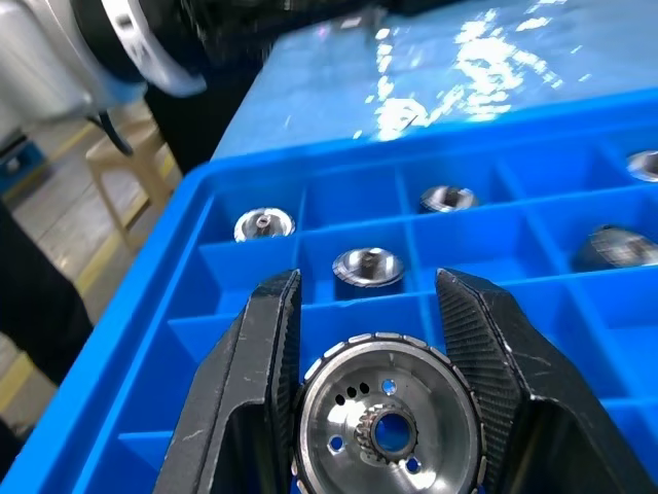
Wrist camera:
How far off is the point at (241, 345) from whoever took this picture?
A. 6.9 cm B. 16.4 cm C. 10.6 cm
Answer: A
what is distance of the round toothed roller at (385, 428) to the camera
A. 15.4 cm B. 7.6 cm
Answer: B
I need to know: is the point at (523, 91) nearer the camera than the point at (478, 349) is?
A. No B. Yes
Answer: A
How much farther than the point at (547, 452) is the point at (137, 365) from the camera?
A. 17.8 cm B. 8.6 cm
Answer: B
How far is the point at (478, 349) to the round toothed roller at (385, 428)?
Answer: 2.3 cm
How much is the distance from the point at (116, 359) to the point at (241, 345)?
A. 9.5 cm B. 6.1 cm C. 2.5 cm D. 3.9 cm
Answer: A
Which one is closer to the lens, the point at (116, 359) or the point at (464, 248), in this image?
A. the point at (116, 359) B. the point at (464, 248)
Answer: A
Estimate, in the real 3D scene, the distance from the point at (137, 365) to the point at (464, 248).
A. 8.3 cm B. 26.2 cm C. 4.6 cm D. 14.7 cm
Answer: D
